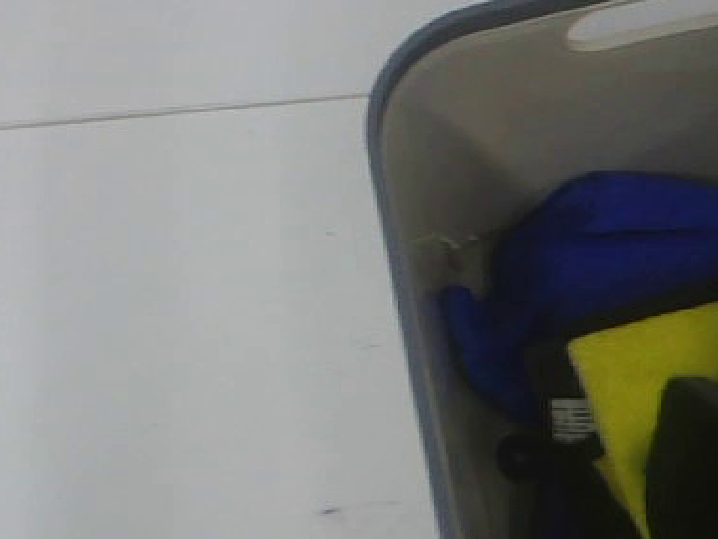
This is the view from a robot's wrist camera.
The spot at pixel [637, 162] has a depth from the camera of 47.5 cm.
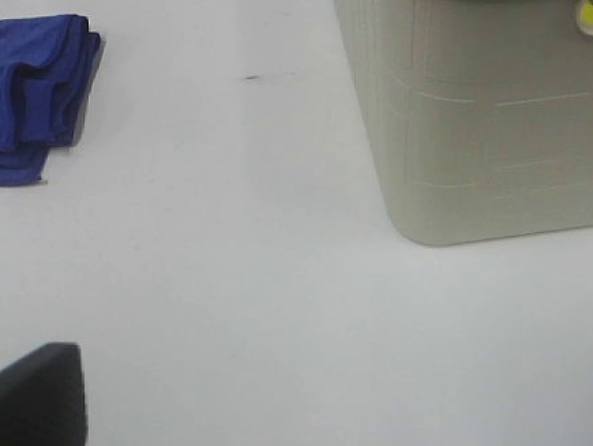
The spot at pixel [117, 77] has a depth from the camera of 55.0 cm.
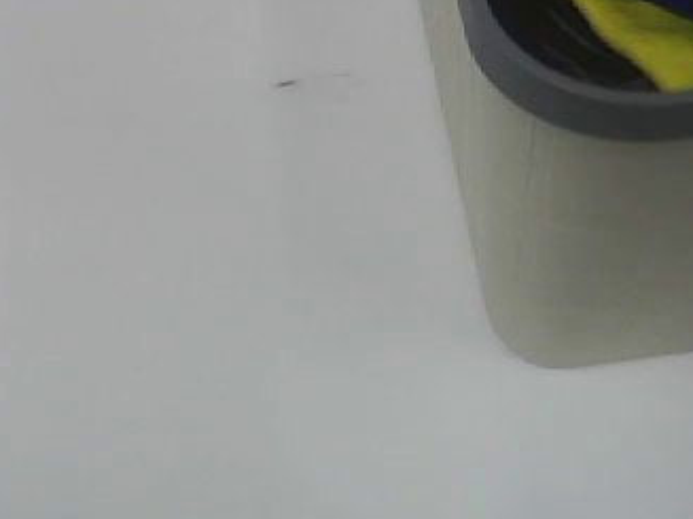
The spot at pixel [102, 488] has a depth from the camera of 45.7 cm.
